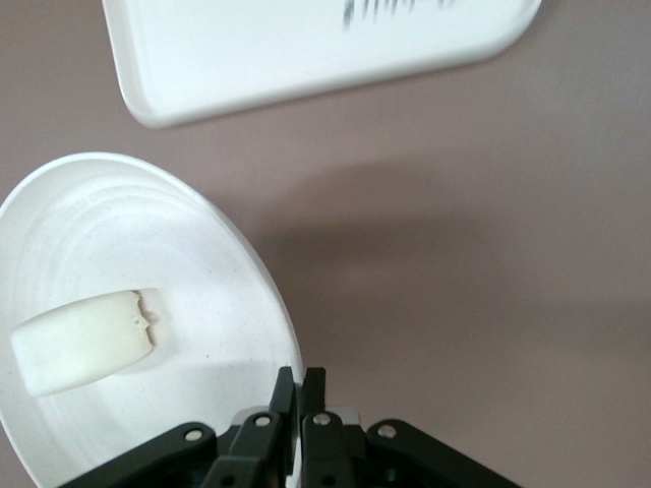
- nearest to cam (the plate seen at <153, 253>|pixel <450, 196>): the plate seen at <153, 253>
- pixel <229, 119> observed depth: 30.2cm
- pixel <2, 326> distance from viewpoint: 20.2cm
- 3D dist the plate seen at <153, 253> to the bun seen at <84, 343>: 5.0cm
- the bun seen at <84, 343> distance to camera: 17.7cm
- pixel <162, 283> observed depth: 18.5cm
